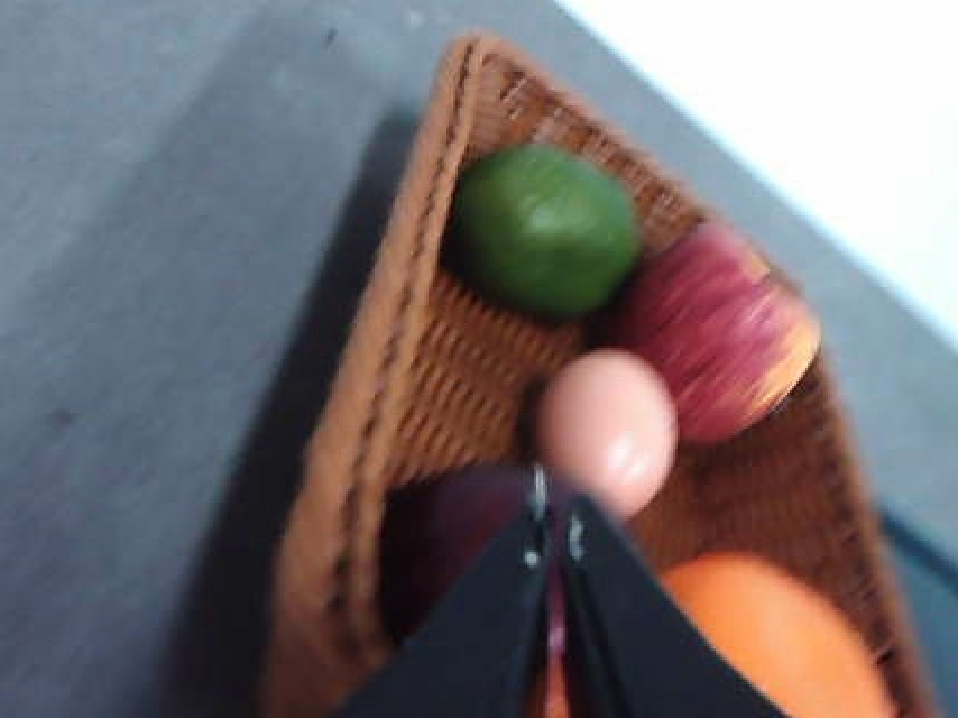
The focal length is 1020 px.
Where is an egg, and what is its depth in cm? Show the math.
Position in the image: (604, 429)
Edge pixels: (550, 381), (670, 468)
Size in the image = √((670 - 550)² + (468 - 381)²) = 148 px
Real size ≈ 4.5 cm
Distance = focal length × real size / size in the image = 1020 × 4.5 / 148 = 31.0 cm
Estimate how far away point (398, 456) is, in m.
0.277
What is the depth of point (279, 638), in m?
0.176
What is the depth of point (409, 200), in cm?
26.0
